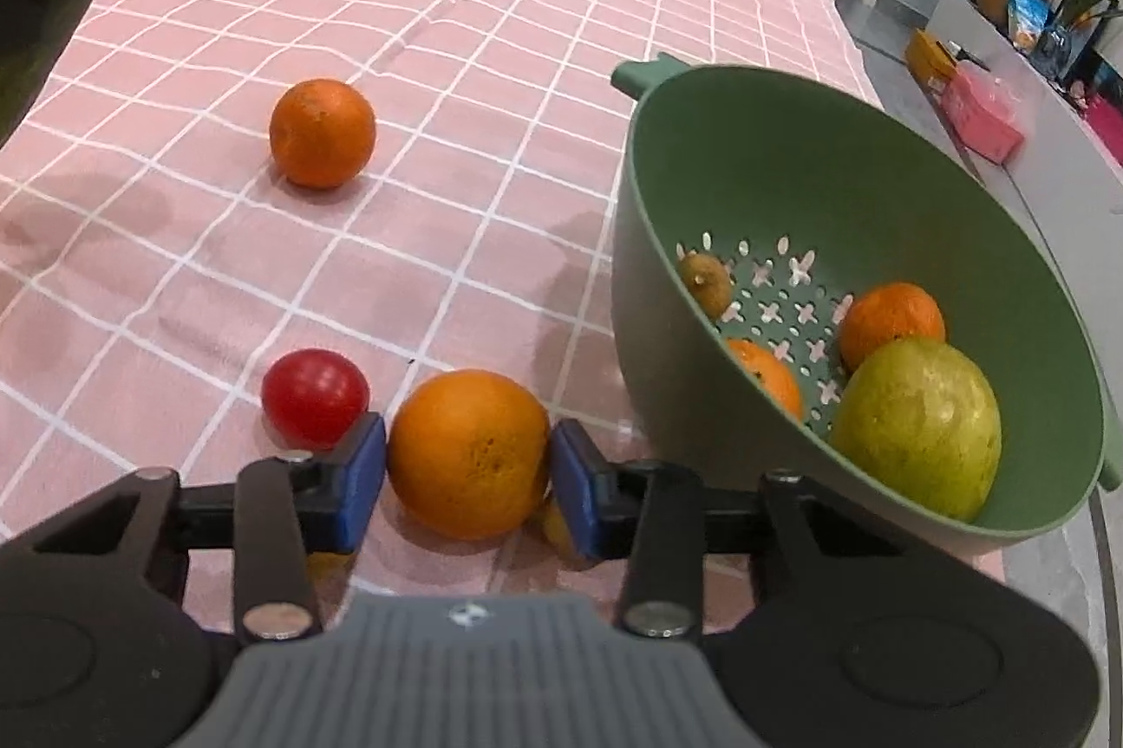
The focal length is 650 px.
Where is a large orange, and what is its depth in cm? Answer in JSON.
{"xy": [467, 440], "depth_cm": 15.2}
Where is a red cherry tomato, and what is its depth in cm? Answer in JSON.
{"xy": [313, 390], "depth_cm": 16.9}
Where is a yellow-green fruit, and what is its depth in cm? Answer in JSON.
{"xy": [920, 413], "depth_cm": 15.4}
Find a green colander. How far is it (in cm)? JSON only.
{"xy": [819, 198], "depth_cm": 25.3}
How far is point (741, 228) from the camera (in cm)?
26.2
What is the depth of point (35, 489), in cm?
15.1
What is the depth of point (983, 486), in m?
0.14
